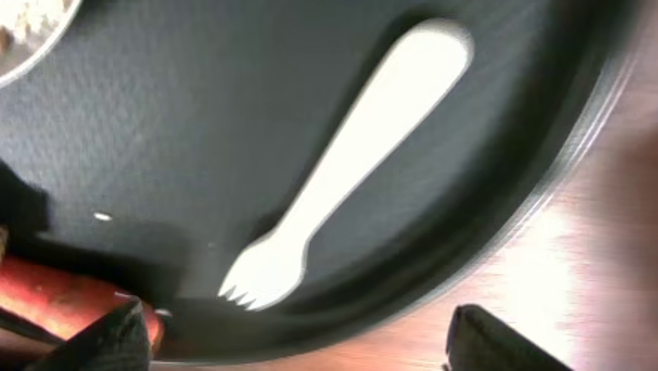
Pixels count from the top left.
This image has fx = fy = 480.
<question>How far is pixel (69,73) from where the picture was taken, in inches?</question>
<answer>7.2 inches.</answer>
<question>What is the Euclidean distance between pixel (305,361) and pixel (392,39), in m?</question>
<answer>0.179 meters or so.</answer>
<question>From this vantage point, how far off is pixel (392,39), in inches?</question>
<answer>Estimated at 6.5 inches.</answer>
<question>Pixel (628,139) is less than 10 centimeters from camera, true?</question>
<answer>no</answer>
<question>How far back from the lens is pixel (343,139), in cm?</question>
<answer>Estimated at 18.5 centimeters.</answer>
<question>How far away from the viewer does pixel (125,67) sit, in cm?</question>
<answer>About 18.0 centimeters.</answer>
